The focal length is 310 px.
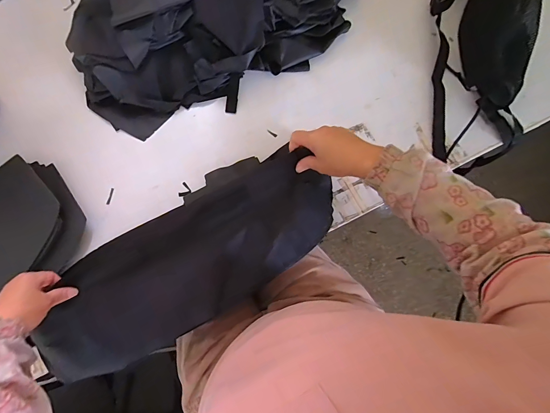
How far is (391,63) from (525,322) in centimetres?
50.7

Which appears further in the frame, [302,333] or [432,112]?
[432,112]

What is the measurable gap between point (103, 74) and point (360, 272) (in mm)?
1133

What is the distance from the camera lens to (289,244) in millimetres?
519

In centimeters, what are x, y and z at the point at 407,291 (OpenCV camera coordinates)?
(51.6, 33.7, 129.3)

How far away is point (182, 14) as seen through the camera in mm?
509

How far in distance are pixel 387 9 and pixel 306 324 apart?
618mm

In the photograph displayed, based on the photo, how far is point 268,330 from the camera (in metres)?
0.41

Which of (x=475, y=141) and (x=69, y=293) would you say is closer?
(x=69, y=293)

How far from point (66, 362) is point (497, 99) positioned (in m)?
0.85

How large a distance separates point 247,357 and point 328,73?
509mm

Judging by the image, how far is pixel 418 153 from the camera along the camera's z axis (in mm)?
407

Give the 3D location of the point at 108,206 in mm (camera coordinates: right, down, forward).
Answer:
(-299, 0, 525)

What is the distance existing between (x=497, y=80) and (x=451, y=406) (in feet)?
1.82

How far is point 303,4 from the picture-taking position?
56.6 centimetres

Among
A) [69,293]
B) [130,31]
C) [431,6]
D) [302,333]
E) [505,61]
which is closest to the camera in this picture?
[302,333]

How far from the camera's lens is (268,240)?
20.00 inches

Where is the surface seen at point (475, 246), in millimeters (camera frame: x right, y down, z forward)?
(222, 45, 373)

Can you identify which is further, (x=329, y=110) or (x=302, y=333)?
(x=329, y=110)

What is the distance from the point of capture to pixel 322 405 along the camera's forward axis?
0.26 m

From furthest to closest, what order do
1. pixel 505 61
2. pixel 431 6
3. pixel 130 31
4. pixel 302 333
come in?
pixel 431 6 > pixel 505 61 > pixel 130 31 > pixel 302 333

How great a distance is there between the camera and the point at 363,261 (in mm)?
1306

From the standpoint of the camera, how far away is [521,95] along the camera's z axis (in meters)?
0.73
